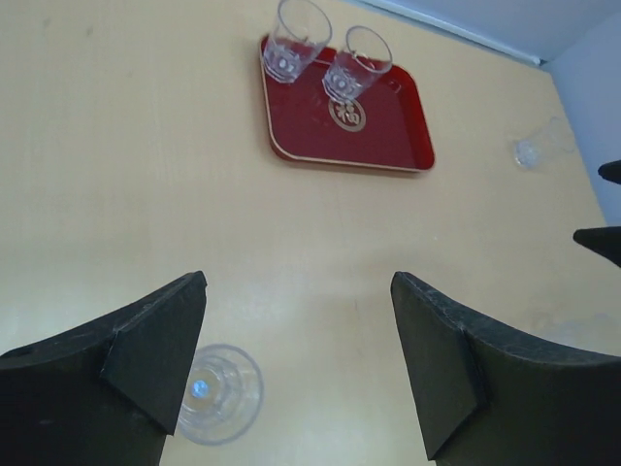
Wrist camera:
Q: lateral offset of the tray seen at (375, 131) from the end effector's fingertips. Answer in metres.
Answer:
Just about 0.089 m to the right.
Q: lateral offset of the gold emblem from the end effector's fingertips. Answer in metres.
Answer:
Just about 0.051 m to the right.
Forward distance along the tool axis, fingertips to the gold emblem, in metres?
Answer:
0.343 m.
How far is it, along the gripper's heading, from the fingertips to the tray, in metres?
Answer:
That'd be 0.339 m.
